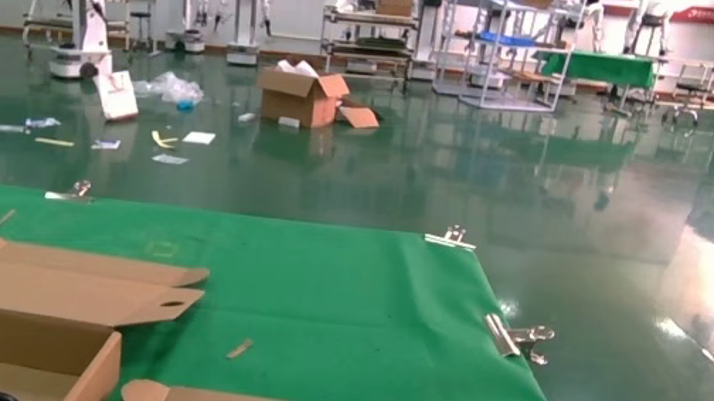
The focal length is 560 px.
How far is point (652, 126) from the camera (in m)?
5.348
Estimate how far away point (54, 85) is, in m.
4.867
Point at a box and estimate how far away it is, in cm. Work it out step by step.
Position in the image: (296, 97)
Opposite edges: (262, 94), (337, 102)
Apparent span = √((337 - 262)² + (102 - 94)²) = 75 px
Actual span ≈ 60.3 cm
Distance from the camera = focal length × actual span / apparent span = 560 × 60.3 / 75 = 450.2 cm
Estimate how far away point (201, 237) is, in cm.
76.7
